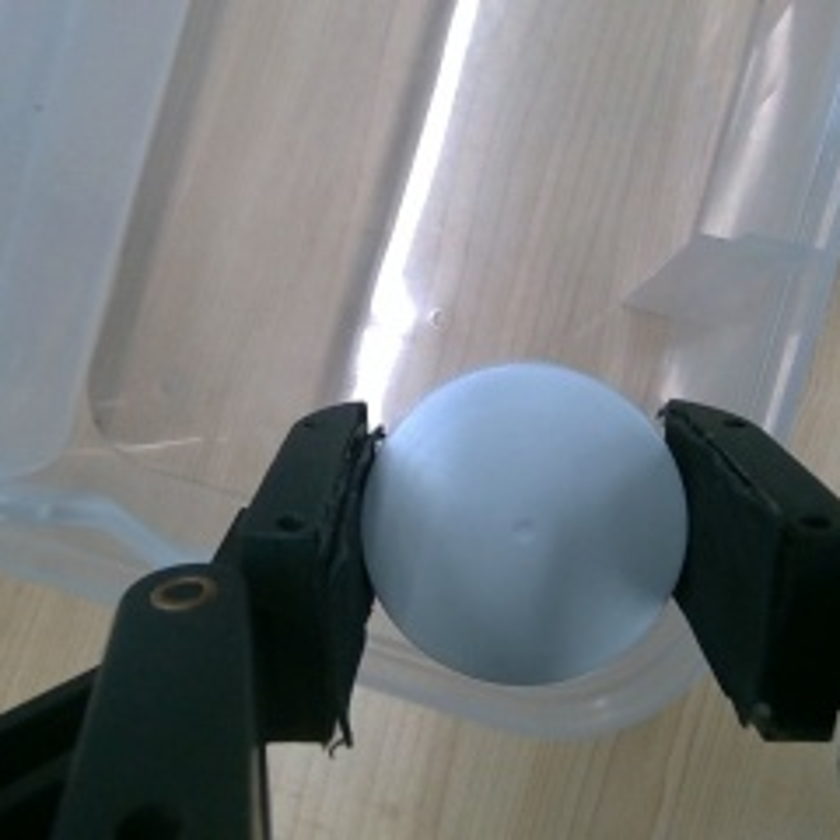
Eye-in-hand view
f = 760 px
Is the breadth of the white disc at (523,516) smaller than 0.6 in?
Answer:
no
